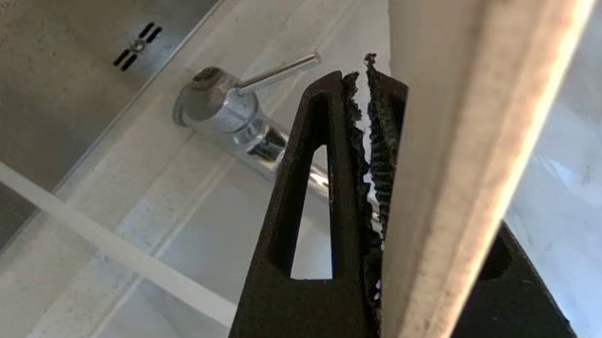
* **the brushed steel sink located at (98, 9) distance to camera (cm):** 52
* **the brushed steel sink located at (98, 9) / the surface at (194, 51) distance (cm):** 10
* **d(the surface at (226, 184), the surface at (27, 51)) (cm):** 21
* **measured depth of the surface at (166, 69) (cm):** 50
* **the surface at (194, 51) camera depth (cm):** 51
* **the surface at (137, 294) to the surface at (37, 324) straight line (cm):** 8
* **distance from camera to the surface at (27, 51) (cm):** 52
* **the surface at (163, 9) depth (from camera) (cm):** 52
